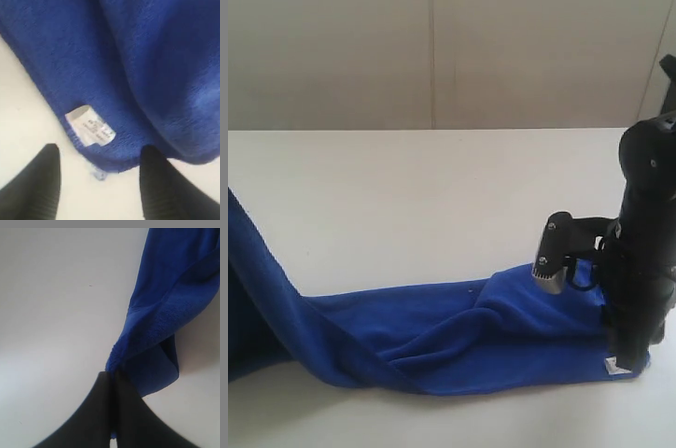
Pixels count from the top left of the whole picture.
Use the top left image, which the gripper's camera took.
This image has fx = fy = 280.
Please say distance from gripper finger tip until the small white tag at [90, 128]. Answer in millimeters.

Looks like 45 millimeters.

